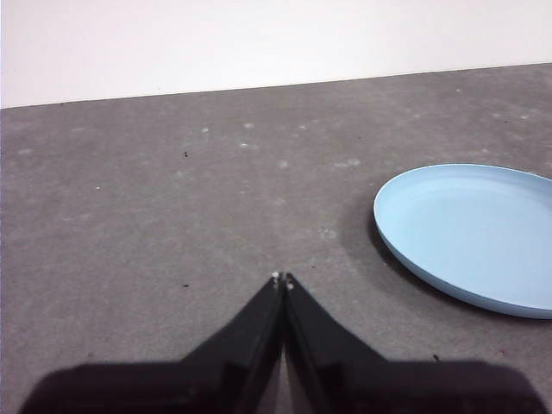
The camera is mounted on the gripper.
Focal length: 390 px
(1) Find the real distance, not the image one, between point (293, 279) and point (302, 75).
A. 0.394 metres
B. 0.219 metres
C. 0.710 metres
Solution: C
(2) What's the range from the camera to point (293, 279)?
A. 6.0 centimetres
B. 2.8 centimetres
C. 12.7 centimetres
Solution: C
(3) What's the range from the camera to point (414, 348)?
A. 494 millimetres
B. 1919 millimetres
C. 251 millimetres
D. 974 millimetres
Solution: C
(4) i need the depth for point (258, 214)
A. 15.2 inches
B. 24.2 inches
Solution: A
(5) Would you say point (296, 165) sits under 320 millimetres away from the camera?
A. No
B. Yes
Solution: A
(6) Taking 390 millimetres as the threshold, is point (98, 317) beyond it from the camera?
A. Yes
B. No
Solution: B
